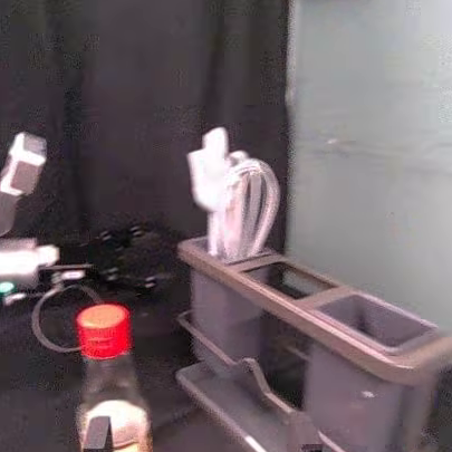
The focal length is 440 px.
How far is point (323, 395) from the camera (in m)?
0.30
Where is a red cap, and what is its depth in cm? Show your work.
Pixel: (102, 324)
Opposite edges: (101, 304), (106, 359)
Size in pixels = √((106 − 101)² + (359 − 304)²) = 55 px
Actual size ≈ 3.4 cm
Depth = focal length × actual size / size in pixels = 440 × 3.4 / 55 = 27.2 cm
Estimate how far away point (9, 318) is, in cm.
61.1
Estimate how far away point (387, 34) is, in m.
0.77
